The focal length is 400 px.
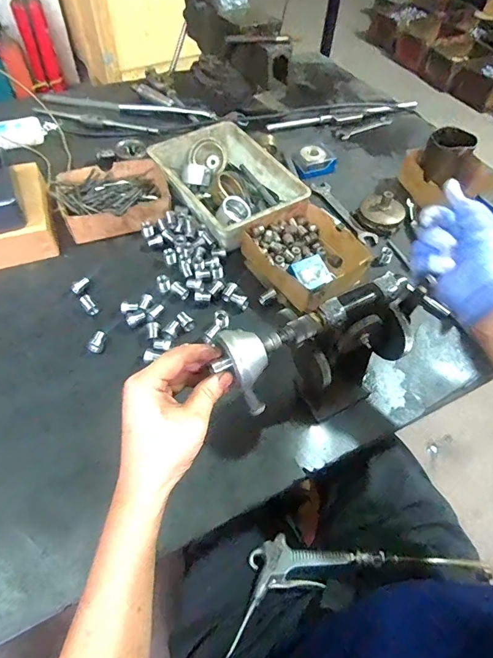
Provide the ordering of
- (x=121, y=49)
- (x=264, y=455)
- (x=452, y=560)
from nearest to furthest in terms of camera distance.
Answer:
1. (x=264, y=455)
2. (x=452, y=560)
3. (x=121, y=49)

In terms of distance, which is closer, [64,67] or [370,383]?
[370,383]

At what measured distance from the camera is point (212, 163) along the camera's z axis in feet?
2.456

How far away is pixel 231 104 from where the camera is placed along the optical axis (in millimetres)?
946

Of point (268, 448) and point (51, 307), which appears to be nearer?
point (268, 448)

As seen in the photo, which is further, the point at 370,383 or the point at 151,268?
the point at 151,268

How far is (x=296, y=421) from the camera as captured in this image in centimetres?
48.3

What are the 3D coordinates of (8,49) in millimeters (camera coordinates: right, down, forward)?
(-1139, -1334, 1890)

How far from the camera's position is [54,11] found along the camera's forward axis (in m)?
1.881

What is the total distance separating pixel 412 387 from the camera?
1.725 ft

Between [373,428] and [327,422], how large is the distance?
2.25 inches

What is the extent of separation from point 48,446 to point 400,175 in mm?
758

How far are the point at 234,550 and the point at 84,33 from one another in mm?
2262

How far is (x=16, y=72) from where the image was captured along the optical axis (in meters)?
1.970

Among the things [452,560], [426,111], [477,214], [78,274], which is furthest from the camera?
[426,111]

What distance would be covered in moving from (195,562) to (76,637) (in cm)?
30.0

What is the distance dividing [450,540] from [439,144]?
0.619 metres

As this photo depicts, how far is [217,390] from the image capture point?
0.326m

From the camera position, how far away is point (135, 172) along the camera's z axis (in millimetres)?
700

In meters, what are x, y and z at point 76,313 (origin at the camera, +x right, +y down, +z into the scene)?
(-0.241, -0.023, 0.567)

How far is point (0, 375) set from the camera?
1.648ft

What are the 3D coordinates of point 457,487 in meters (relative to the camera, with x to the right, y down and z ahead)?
(0.550, 0.414, 1.057)

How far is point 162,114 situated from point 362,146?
0.437 m
